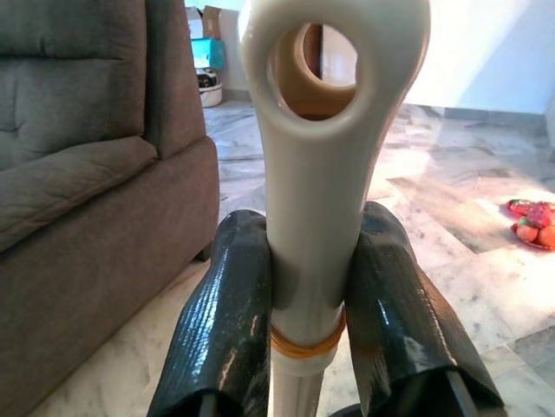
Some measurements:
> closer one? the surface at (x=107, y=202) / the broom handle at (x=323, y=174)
The broom handle at (x=323, y=174) is nearer.
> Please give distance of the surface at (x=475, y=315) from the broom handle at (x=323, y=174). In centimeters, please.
About 112.0 centimeters, straight-line.
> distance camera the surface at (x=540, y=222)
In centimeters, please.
Maybe 119.6 centimeters.
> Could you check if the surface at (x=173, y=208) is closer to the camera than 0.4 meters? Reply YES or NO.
NO
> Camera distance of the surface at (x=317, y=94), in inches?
2.8 inches, roughly.
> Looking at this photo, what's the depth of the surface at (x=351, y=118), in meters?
I'd say 0.058 meters.
